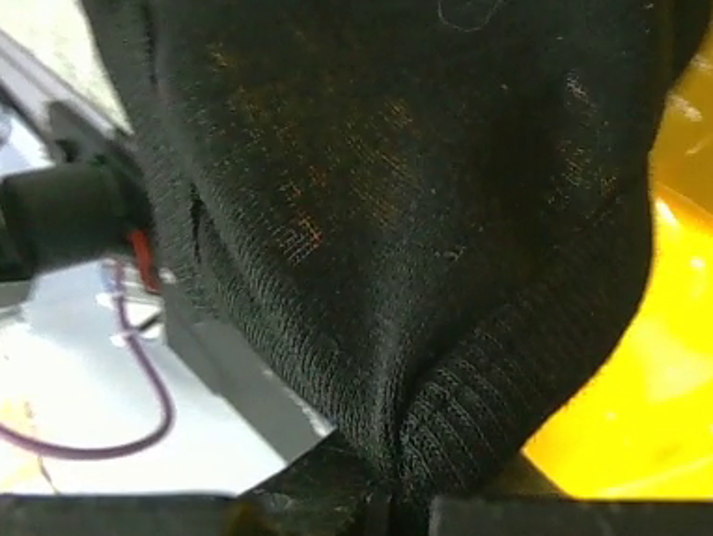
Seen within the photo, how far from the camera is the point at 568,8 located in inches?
5.63

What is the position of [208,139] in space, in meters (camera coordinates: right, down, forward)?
(-0.025, -0.022, 0.129)

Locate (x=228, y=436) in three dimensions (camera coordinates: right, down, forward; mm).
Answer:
(-81, 108, 486)

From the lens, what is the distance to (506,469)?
0.083m

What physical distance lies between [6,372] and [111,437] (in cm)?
29.6

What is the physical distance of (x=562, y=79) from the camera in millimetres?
133

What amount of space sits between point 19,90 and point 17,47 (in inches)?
1.27

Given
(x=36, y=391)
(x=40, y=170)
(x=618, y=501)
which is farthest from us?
(x=36, y=391)

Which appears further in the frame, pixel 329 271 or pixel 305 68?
pixel 305 68

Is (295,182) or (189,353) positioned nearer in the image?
(295,182)

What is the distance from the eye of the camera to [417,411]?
94 millimetres

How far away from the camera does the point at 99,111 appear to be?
0.500 meters

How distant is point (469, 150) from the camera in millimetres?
121

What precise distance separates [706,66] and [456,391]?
0.432 ft

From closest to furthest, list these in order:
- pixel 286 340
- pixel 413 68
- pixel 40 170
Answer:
pixel 286 340
pixel 413 68
pixel 40 170

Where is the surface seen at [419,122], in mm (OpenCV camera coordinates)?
(11, -25, 126)

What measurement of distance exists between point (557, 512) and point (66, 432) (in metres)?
0.852

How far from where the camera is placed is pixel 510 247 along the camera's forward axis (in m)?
0.109

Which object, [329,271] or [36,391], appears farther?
[36,391]

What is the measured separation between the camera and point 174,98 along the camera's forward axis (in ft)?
0.446

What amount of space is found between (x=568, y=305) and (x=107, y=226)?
0.407 metres

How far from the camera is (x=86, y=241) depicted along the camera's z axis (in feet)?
1.517

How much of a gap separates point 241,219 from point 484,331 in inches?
1.70
